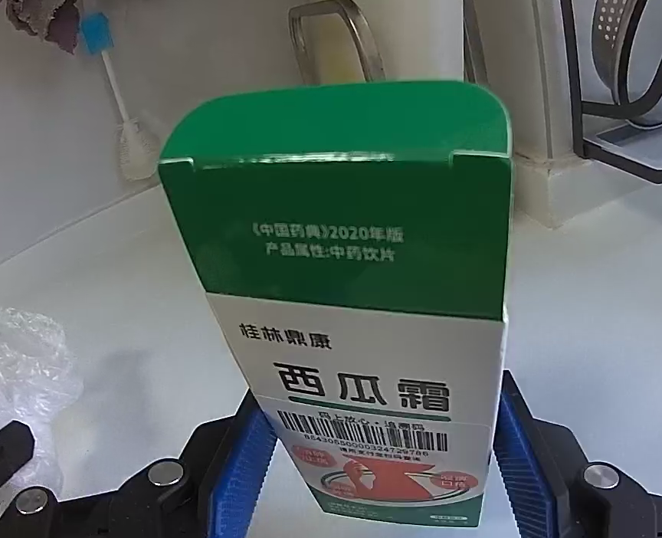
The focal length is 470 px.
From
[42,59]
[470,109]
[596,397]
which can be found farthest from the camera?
[42,59]

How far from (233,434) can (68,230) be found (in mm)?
475

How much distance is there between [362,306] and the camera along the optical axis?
0.236ft

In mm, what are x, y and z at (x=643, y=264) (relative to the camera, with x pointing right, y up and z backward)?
(186, 4, -239)

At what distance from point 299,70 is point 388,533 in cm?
43.3

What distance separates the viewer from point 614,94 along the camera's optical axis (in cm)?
23.0

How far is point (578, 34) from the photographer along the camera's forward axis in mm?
232

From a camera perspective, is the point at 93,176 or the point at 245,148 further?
the point at 93,176

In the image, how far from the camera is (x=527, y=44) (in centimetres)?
25.0

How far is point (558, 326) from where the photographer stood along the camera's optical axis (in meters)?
0.22

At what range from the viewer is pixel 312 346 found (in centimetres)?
8.1

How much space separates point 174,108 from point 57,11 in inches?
6.54

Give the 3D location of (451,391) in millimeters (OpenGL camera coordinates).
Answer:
(21, -22, -80)

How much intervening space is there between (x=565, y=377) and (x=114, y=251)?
0.45 metres

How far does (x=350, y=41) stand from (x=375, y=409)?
270mm

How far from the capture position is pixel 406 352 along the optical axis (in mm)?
76

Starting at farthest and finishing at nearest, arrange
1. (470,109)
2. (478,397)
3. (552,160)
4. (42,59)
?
(42,59), (552,160), (478,397), (470,109)

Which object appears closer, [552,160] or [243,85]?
[552,160]

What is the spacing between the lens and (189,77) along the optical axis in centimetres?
43.6

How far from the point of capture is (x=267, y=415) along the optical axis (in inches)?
4.10

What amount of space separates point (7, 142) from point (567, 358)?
544 mm

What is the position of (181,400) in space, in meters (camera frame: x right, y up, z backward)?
(-0.088, -0.075, -0.257)
